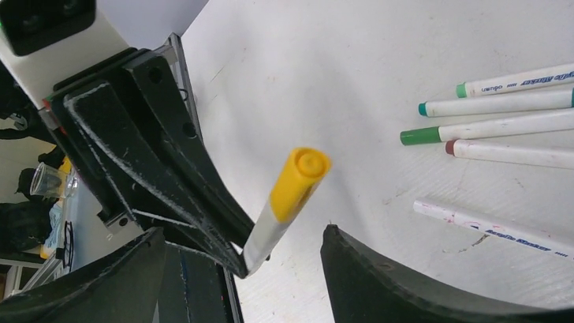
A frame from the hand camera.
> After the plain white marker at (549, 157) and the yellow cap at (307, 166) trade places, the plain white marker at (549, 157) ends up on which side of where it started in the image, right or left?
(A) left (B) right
A
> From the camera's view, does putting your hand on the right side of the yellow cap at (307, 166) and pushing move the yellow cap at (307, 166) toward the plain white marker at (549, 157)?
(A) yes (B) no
B
